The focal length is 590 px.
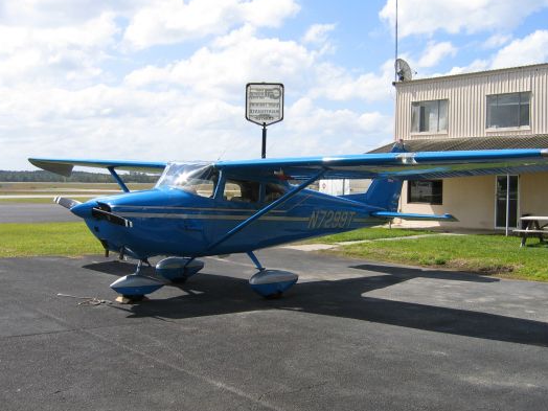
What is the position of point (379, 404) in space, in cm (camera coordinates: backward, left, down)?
(-482, -86, 163)

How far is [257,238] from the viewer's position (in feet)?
33.8

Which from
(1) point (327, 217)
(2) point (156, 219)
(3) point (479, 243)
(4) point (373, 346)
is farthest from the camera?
(3) point (479, 243)

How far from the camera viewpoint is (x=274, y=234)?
1063cm

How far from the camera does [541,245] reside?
1705 cm

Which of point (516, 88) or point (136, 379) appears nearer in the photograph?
point (136, 379)

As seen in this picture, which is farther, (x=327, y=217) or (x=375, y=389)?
(x=327, y=217)

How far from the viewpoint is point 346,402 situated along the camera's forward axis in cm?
486

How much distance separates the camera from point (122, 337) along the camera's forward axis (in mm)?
6908

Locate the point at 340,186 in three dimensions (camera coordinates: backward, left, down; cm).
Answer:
(-3574, -404, -114)

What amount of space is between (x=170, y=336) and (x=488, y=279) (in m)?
7.25

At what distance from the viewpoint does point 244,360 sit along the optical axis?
19.8 ft

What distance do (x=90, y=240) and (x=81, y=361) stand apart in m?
13.2

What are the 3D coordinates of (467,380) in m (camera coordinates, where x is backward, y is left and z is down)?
(-5.48, -1.81, 1.63)

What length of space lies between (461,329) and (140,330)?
159 inches

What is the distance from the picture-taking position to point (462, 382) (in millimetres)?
5413

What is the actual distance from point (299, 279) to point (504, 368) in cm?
612

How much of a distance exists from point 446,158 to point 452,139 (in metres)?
16.5

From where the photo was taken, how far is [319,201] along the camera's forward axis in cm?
1144

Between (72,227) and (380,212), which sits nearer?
(380,212)

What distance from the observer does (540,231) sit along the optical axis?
17.1 metres

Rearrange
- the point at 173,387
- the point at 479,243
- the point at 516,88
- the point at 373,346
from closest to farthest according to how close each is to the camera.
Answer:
the point at 173,387 → the point at 373,346 → the point at 479,243 → the point at 516,88

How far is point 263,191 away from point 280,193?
1.49ft
